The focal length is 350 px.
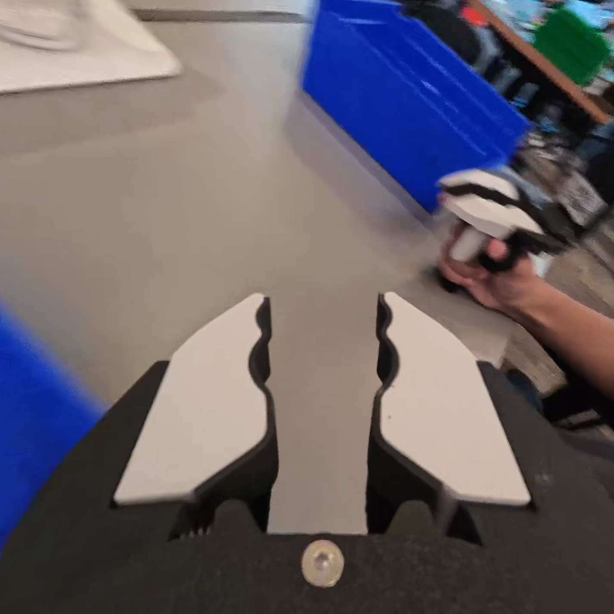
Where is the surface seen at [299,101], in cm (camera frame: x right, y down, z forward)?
(-0.7, -28.1, 49.4)

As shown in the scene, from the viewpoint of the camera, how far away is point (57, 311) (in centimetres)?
24.2

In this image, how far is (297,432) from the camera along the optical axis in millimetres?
255

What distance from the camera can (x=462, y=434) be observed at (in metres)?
0.069

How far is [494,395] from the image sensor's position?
7.8cm

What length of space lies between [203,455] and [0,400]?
20.6cm

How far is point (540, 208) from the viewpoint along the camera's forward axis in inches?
12.43

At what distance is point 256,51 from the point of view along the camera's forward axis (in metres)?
0.520

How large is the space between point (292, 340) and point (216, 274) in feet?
0.279

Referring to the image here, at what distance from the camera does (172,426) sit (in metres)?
0.075

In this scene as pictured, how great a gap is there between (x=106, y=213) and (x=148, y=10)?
34.1cm

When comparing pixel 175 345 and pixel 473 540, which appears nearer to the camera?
pixel 473 540

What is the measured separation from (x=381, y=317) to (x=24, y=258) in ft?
0.850

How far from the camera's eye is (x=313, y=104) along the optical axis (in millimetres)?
505

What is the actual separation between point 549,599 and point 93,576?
0.209 feet

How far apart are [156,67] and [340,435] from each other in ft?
1.423

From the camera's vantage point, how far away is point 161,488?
6.3 centimetres

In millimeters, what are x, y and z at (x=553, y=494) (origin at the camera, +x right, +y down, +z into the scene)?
(44, 33, 57)

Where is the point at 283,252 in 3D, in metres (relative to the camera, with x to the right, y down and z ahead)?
(-0.020, -0.051, 0.342)
